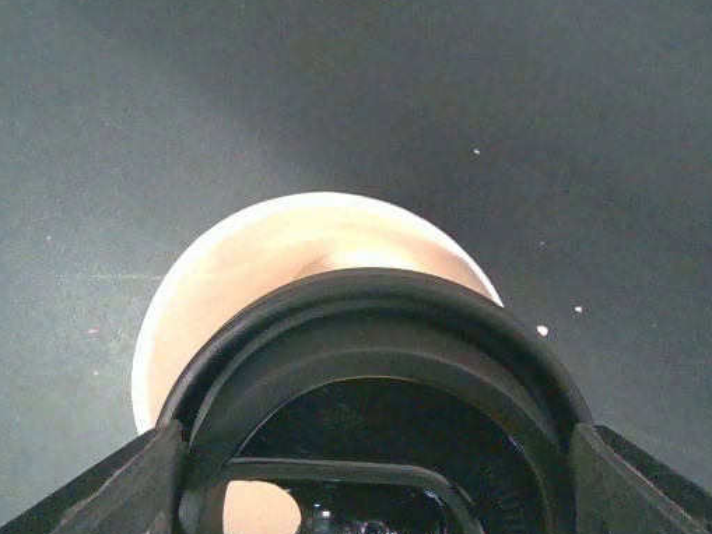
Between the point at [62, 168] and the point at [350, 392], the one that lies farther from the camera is the point at [62, 168].
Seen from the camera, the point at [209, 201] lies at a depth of 0.236 metres.
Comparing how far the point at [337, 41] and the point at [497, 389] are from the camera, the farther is the point at [337, 41].
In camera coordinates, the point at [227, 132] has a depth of 0.234 metres.
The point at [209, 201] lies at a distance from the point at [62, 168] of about 0.067 metres.
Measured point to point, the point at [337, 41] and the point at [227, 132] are 0.061 metres apart.
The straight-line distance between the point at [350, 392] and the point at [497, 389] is 0.024 metres.
